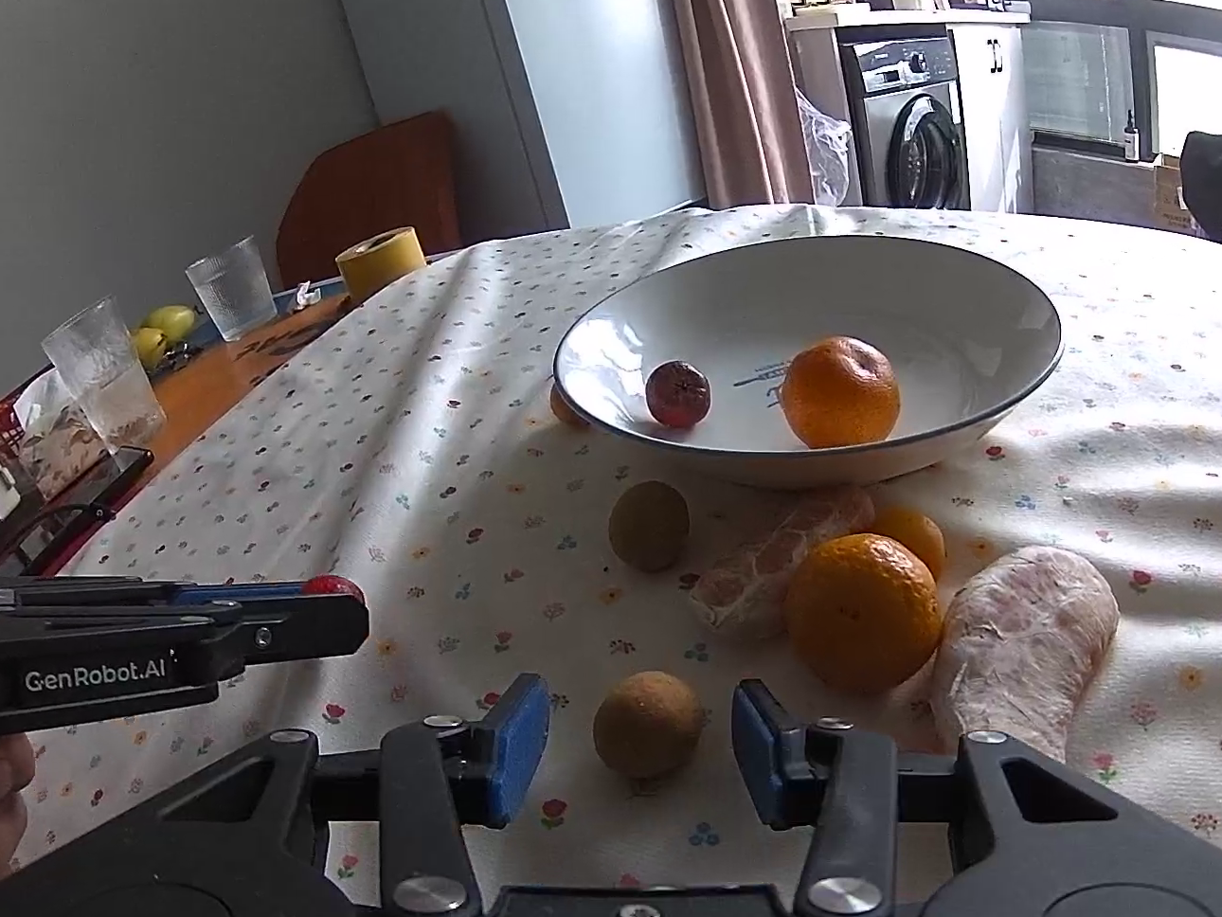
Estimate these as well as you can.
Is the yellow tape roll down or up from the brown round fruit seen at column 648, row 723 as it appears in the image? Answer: up
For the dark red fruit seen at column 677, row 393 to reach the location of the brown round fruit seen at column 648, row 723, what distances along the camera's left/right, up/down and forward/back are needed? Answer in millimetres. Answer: left 13, then down 98, then back 110
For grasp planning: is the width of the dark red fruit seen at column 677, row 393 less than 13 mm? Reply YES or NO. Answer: NO
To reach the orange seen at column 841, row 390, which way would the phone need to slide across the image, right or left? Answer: right
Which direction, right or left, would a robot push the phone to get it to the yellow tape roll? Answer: right
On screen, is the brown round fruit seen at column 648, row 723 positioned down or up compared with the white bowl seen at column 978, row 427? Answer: down
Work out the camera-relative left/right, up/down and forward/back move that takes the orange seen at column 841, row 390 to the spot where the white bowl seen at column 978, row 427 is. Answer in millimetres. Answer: right 35, then down 15, then back 31
